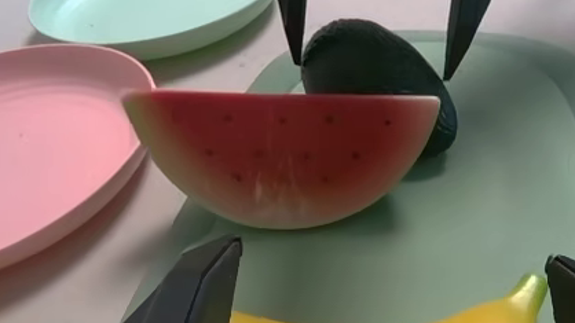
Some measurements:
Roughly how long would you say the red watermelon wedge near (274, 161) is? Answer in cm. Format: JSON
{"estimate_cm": 10.6}
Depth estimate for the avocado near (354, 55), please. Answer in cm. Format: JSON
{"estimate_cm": 25.8}
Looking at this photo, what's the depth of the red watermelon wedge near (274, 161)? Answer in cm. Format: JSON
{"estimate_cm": 21.6}
